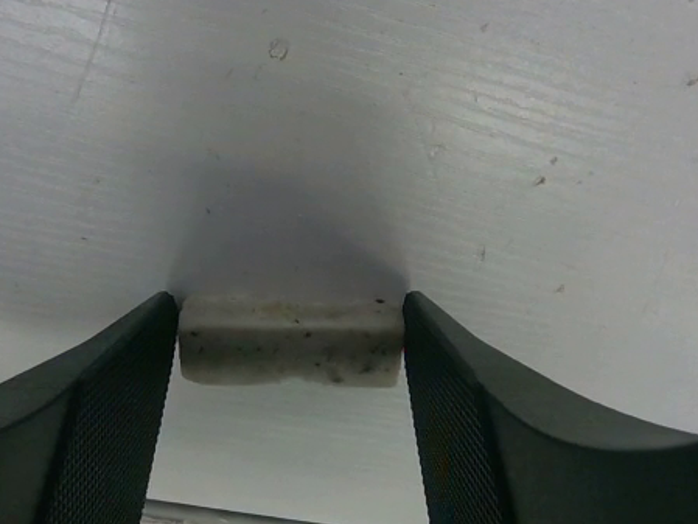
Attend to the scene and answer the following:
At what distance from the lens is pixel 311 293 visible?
0.15 m

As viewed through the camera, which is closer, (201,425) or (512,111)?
(512,111)

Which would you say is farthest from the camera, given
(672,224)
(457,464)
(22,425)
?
(672,224)

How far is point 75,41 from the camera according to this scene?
112mm

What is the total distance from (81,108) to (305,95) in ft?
0.15

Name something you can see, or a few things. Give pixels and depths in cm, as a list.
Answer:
- speckled grey eraser [293, 341]: 14.2 cm
- white table [509, 42]: 12.0 cm

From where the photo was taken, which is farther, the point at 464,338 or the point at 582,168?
the point at 582,168

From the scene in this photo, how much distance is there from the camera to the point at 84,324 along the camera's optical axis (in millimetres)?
150

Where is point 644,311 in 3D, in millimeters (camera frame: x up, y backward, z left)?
(-13, -162, -77)

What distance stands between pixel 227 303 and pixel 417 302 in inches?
1.78

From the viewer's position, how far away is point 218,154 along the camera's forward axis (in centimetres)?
12.8

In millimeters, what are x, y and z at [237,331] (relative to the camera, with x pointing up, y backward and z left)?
(-16, -140, 26)

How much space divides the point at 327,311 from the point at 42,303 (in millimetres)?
70

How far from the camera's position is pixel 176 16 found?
4.38 inches

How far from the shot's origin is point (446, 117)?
12.7 cm

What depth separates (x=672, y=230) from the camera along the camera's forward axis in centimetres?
14.8

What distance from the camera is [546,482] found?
64 mm

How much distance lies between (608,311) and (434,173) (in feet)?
0.21
